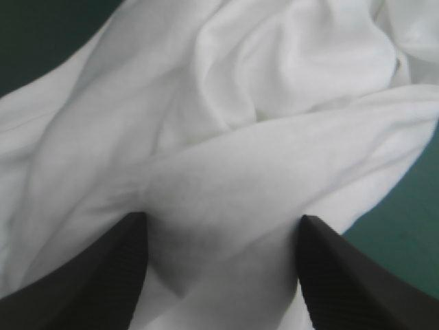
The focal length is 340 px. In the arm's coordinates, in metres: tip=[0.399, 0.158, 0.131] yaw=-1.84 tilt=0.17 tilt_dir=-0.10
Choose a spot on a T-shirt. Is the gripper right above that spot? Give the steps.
T-shirt: pixel (240, 103)
Going straight down, the gripper lands at: (222, 238)
Offset right in the image ~ 0.005 m
Offset up in the image ~ 0.048 m
Image right, in the arm's axes = (cos(yaw), sin(yaw)) = (cos(-1.84), sin(-1.84)) = (-0.266, -0.964)
Image up, in the arm's axes = (-sin(yaw), cos(yaw)) = (0.964, -0.266)
Move = offset right * image right + offset up * image up = 0.005 * (-0.266, -0.964) + 0.048 * (0.964, -0.266) = (0.045, -0.018) m
Goal = tip + move = (0.399, 0.158) + (0.045, -0.018) = (0.444, 0.140) m
Length of the move = sqrt(0.045**2 + (-0.018)**2) = 0.048 m
Lined up (within 0.02 m)? 0.048 >= 0.02, so no
